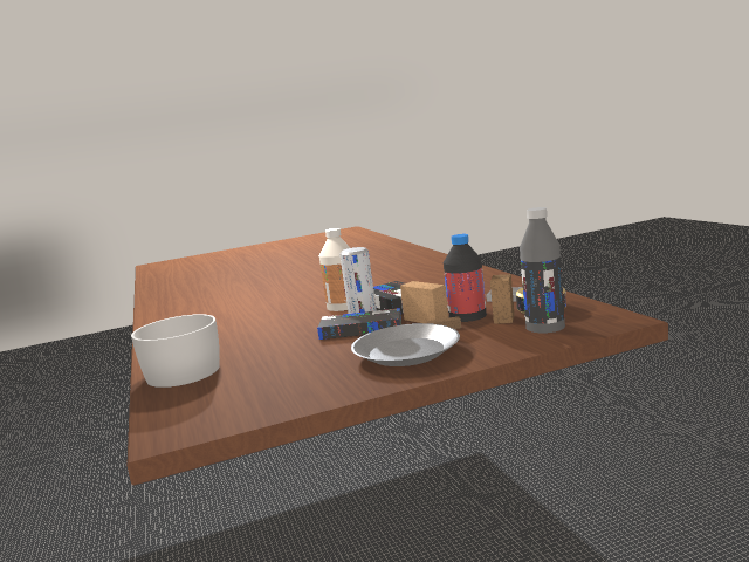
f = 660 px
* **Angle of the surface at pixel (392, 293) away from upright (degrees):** 89
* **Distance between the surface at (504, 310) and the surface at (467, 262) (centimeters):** 10
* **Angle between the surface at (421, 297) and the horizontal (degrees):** 90
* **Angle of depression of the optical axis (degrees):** 13
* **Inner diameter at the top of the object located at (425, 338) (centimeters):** 16
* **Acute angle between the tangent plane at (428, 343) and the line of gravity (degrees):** 88
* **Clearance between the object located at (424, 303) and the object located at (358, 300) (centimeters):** 6
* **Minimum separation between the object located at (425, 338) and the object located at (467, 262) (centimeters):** 8
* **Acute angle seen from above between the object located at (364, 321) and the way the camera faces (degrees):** 85
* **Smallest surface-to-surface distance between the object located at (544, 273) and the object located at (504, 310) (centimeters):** 3
